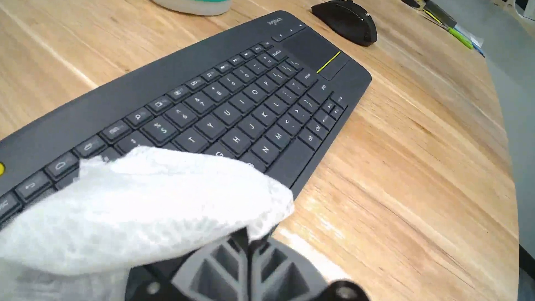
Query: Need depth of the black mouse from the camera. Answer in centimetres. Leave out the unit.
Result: 36.5
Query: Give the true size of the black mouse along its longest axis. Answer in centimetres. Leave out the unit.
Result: 9.4
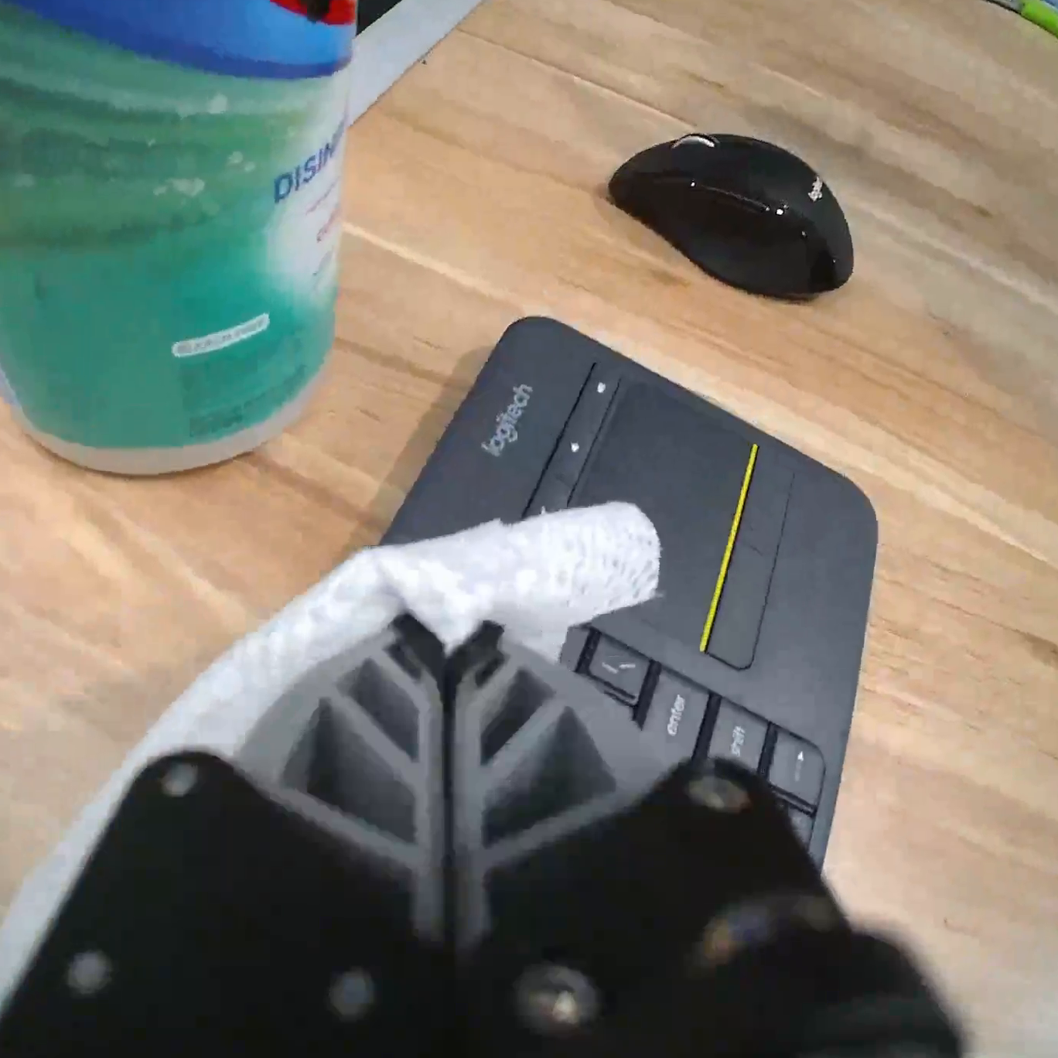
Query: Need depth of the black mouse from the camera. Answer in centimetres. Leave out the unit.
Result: 28.6
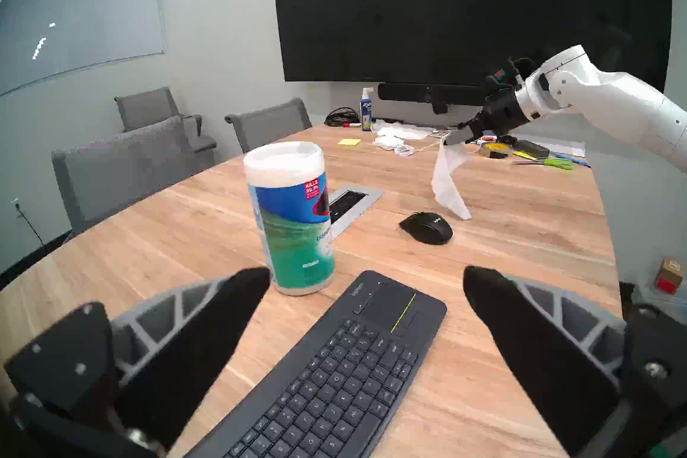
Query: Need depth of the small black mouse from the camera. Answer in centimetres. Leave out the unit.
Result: 53.3
